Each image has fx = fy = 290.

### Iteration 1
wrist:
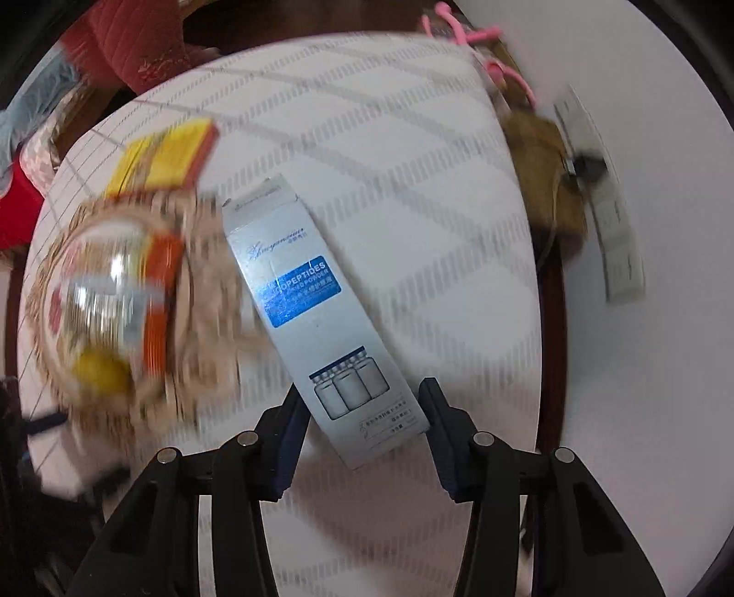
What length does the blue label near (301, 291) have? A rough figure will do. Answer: 1 inch.

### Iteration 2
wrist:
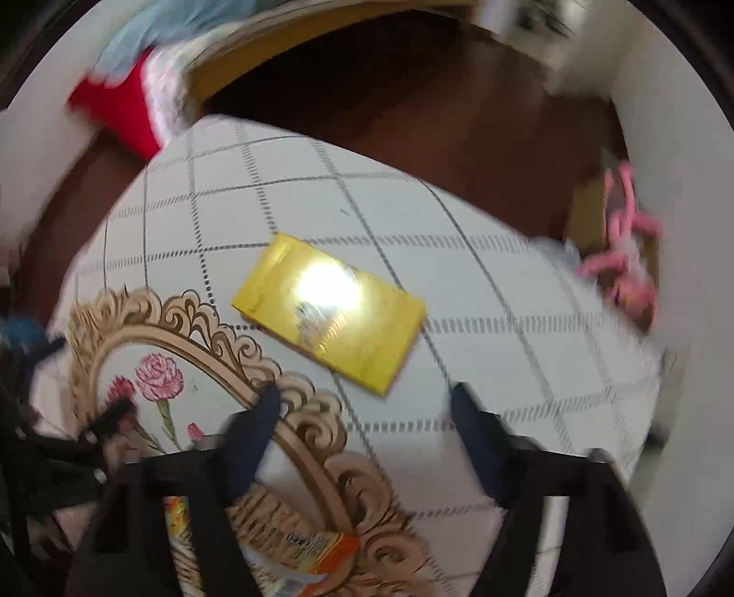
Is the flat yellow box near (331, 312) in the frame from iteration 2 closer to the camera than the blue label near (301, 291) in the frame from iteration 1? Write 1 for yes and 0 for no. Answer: 0
